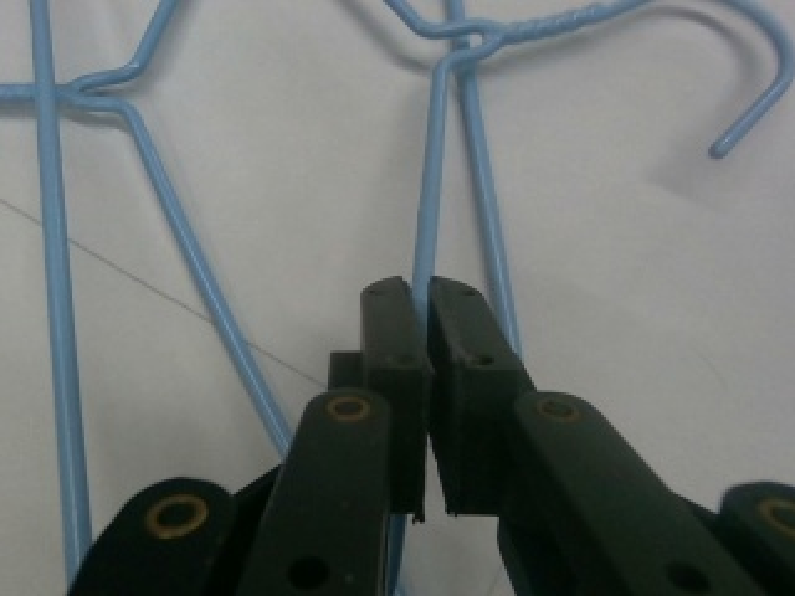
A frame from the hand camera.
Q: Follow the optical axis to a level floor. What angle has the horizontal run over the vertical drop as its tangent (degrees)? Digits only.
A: 15
